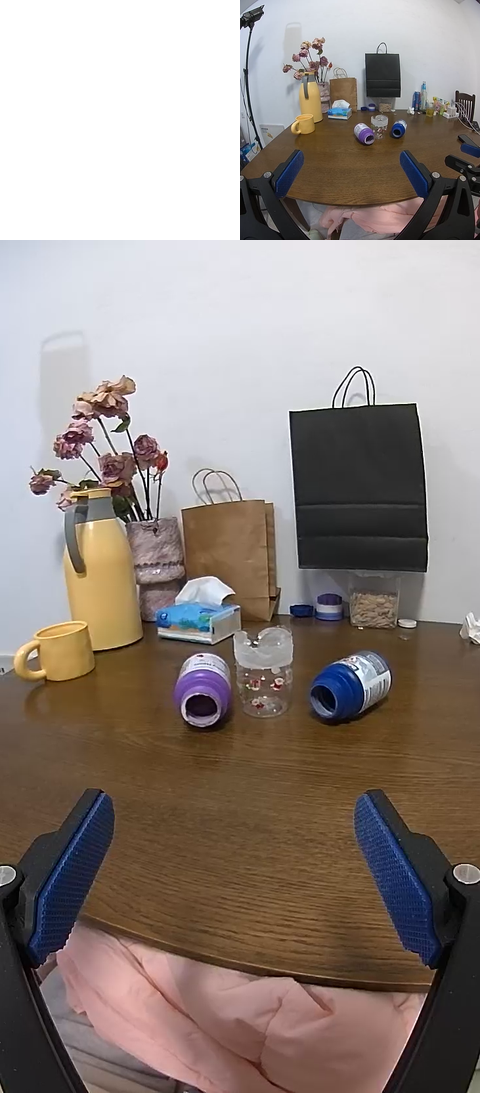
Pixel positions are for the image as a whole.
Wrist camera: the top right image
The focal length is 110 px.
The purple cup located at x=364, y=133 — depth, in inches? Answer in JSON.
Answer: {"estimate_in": 16.5}
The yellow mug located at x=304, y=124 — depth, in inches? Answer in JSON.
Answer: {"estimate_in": 19.4}
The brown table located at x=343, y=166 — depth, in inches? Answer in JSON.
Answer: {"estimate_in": 12.7}
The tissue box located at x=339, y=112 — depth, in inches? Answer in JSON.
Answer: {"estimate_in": 27.5}
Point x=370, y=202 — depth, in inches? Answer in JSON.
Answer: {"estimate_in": 8.1}
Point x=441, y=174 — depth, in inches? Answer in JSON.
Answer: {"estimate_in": 10.0}
